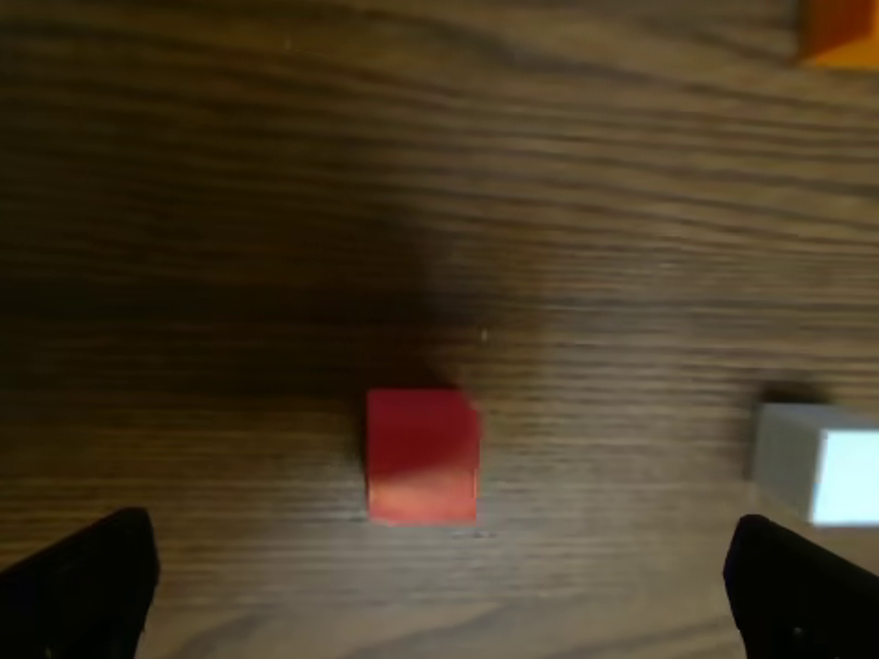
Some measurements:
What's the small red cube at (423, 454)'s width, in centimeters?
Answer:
It measures about 2.6 cm.
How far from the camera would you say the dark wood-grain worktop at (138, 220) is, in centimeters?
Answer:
Depth: 14.9 cm.
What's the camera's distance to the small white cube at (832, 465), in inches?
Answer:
Depth: 6.1 in.
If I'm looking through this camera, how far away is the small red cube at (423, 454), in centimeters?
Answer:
The depth is 13.8 cm.
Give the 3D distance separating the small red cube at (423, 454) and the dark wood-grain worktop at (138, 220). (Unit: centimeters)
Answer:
approx 9.2 cm
